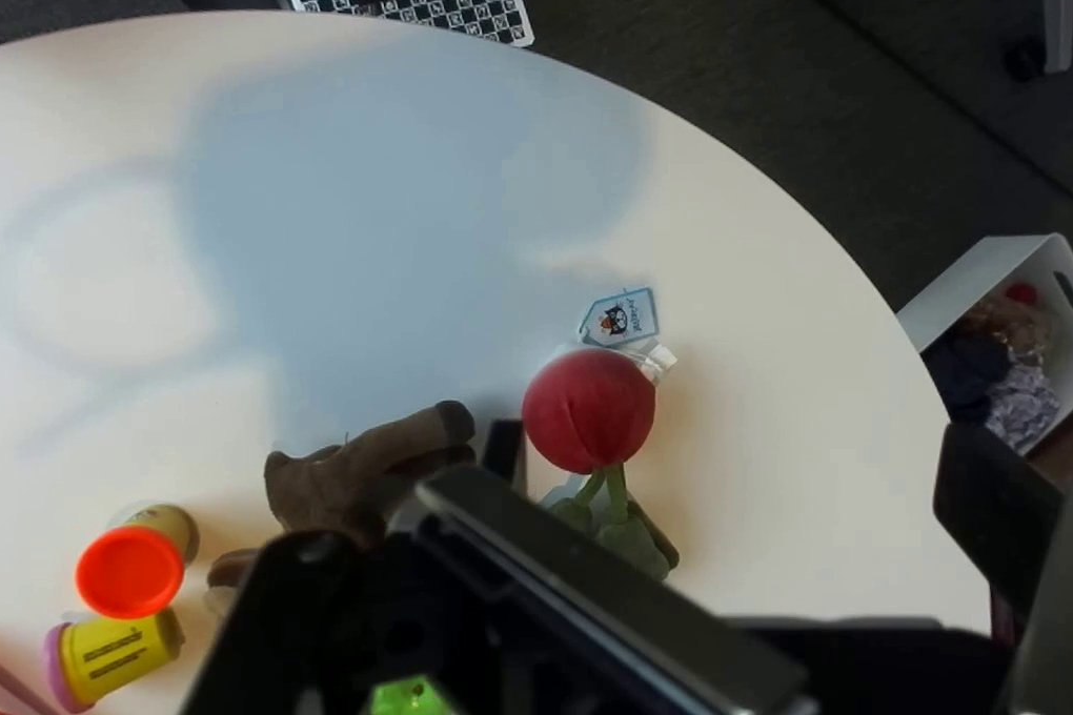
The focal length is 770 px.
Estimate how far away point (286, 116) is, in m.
0.44
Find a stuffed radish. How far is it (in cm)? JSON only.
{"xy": [589, 407], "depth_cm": 43.1}
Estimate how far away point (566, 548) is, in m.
0.10
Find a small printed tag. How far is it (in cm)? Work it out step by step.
Position in the image: (620, 319)
Endpoints: (578, 329), (656, 310)
Apparent size = √((656 - 578)² + (329 - 310)²) = 80 px
Real size ≈ 5.2 cm
Distance = focal length · real size / apparent size = 770 · 5.2 / 80 = 50.0 cm
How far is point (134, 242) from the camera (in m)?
0.43
